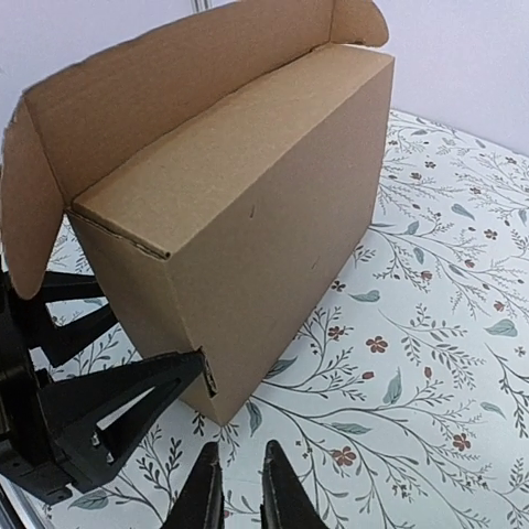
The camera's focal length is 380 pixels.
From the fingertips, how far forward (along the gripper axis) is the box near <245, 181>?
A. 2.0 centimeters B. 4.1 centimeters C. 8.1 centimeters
C. 8.1 centimeters

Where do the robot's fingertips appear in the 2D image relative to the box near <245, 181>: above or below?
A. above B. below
B. below

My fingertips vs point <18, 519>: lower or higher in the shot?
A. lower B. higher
B. higher

